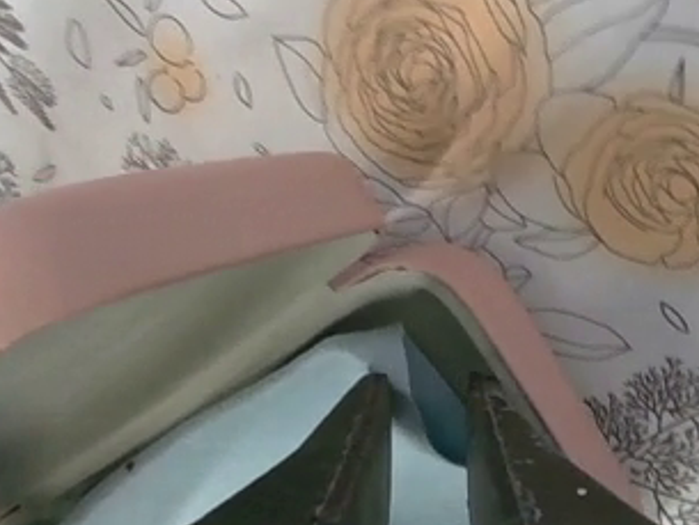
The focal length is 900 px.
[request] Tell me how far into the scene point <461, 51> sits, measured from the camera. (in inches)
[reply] Maybe 5.5in.
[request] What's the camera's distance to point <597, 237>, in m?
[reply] 0.141m, roughly.
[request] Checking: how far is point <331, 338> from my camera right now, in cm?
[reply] It's roughly 15.7cm from the lens.
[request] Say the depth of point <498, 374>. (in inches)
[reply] 5.5in or so.
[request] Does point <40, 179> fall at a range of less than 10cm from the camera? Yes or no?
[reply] No
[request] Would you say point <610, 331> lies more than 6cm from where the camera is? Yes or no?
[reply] Yes
